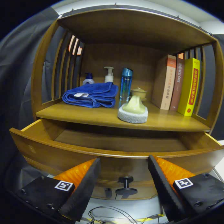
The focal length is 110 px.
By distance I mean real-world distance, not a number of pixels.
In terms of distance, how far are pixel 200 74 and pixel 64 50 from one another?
0.569 metres

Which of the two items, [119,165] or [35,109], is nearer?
[119,165]

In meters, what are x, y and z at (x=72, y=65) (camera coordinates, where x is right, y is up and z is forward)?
(-0.196, 0.257, 0.444)

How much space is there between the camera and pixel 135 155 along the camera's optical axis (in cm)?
14.3

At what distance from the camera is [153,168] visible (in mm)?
106

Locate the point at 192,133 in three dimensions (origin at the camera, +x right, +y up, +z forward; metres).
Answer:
(0.300, -0.091, 0.305)

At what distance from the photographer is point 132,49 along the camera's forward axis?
504 millimetres

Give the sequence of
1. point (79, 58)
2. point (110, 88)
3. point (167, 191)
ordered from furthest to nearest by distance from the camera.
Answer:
1. point (79, 58)
2. point (110, 88)
3. point (167, 191)

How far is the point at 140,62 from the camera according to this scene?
0.526 m

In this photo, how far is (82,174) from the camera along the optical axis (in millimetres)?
94

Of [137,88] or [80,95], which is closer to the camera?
[80,95]

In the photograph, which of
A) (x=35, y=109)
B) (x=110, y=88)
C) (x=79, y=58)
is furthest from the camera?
(x=79, y=58)

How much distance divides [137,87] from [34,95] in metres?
0.505

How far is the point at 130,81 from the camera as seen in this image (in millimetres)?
516

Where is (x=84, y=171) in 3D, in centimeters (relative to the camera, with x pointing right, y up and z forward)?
(-3.3, -7.7, 10.0)

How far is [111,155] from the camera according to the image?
14.3 centimetres

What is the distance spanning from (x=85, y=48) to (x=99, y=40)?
0.356 ft

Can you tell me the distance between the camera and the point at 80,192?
6.0 centimetres

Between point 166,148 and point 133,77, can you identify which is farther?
point 133,77

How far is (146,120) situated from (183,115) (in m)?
0.214

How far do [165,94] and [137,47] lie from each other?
1.202 feet

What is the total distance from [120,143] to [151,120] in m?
0.152

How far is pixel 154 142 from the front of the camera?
1.213 feet
